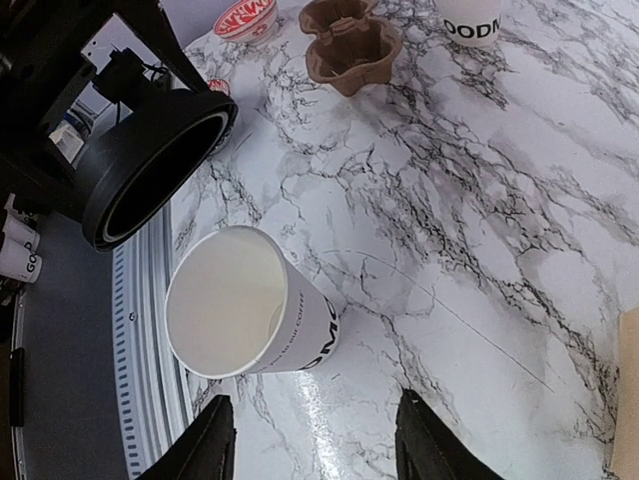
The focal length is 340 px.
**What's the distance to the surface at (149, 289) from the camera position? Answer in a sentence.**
Seen from the camera, the surface at (149, 289) lies at a depth of 37.7 centimeters.

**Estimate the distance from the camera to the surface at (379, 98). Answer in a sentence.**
The distance between the lens and the surface at (379, 98) is 33.8 centimeters.

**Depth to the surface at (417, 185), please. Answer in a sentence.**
In this image, the depth of the surface at (417, 185) is roughly 28.1 centimeters.

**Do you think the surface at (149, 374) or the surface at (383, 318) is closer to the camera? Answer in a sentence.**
Looking at the surface at (149, 374) and the surface at (383, 318), what sits nearer the lens is the surface at (383, 318).

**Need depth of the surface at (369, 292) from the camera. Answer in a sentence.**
From the viewpoint of this photo, the surface at (369, 292) is 26.4 centimeters away.

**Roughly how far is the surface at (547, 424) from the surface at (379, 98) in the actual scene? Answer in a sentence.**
Between the surface at (547, 424) and the surface at (379, 98), the distance is 33.0 centimeters.

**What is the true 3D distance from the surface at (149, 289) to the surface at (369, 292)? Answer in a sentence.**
Between the surface at (149, 289) and the surface at (369, 292), the distance is 26.5 centimeters.

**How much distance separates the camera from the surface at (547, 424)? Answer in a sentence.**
The estimated depth of the surface at (547, 424) from the camera is 16.9 centimeters.

